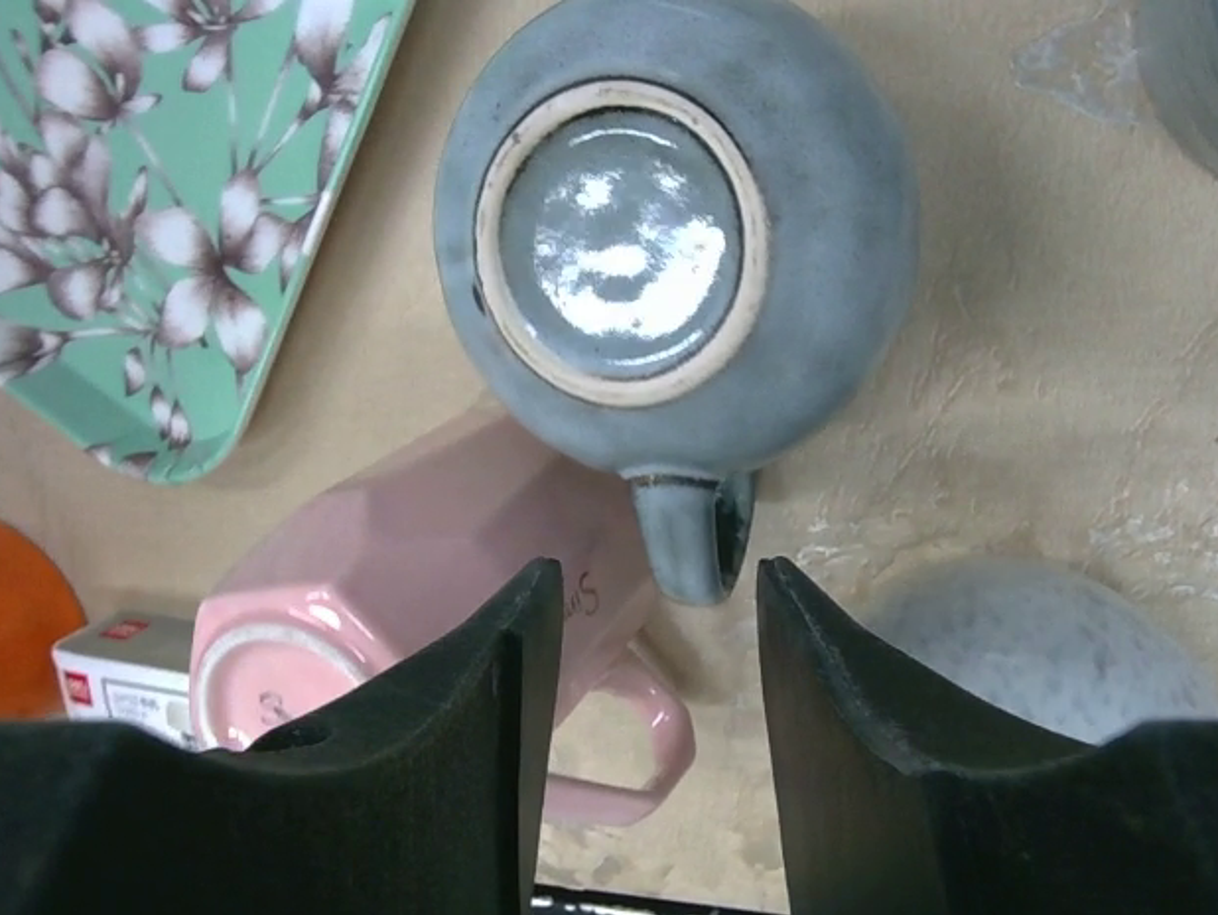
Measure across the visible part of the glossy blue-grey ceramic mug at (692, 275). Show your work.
True size ≈ 8.7 cm
Opposite edges: (455, 121), (860, 384)
Size in pixels = √((860 - 455)² + (384 - 121)²) = 483 px
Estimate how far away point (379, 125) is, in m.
0.241
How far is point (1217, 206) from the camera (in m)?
0.191
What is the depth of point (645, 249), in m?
0.142
